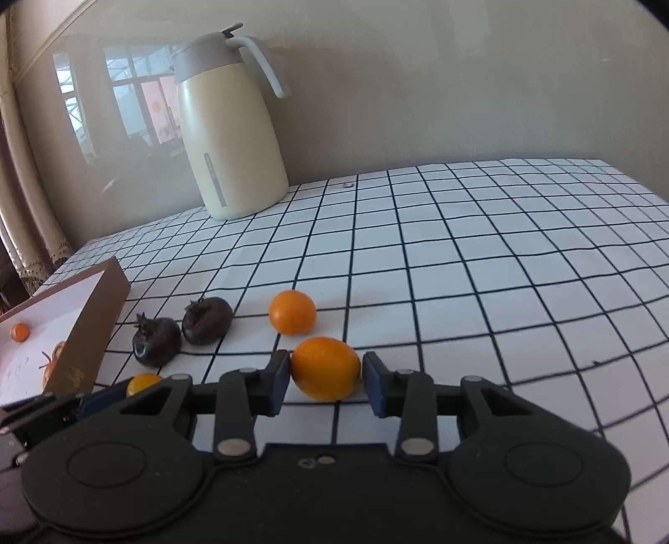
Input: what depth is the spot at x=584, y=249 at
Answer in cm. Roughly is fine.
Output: I'd estimate 21 centimetres.
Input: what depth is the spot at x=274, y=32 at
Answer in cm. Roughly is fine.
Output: I'd estimate 35 centimetres.
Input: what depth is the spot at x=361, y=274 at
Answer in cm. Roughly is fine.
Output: I'd estimate 25 centimetres.
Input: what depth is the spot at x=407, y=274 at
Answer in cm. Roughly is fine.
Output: I'd estimate 24 centimetres.
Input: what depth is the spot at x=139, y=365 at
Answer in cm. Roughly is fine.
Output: I'd estimate 21 centimetres.
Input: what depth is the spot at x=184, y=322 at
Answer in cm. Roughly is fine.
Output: I'd estimate 21 centimetres.
